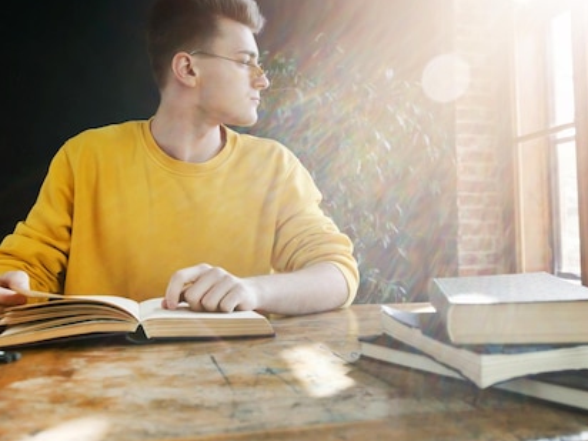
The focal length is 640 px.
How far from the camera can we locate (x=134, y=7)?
9.58ft

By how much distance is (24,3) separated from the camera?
281 centimetres

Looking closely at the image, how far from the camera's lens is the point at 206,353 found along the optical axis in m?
0.87

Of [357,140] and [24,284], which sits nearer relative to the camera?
[24,284]

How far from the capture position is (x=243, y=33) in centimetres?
212

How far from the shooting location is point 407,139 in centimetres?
317

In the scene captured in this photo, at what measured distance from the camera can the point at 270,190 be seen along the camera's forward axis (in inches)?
74.1

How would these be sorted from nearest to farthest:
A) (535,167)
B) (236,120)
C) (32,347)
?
(32,347) < (236,120) < (535,167)

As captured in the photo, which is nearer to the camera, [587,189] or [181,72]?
[181,72]

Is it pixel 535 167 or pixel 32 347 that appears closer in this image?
pixel 32 347

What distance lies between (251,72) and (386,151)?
1.23 meters

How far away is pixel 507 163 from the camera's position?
3.53 meters

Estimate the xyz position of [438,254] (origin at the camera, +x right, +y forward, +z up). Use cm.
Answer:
(79, 346, -19)

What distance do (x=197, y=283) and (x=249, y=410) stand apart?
531 mm

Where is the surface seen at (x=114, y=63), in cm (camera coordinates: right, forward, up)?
(-79, 288, 70)

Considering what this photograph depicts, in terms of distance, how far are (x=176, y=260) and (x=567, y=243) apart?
216 cm

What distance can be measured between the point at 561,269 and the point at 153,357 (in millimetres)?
2835

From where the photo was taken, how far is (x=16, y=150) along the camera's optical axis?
9.20ft

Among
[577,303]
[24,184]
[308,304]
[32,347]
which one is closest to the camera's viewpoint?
[577,303]

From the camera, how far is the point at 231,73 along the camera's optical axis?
2040 mm

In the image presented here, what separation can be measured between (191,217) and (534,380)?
4.55 feet

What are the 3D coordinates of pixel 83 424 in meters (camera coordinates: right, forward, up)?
(-0.17, 0.53, -0.16)

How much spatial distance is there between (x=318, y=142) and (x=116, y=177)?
1415 mm
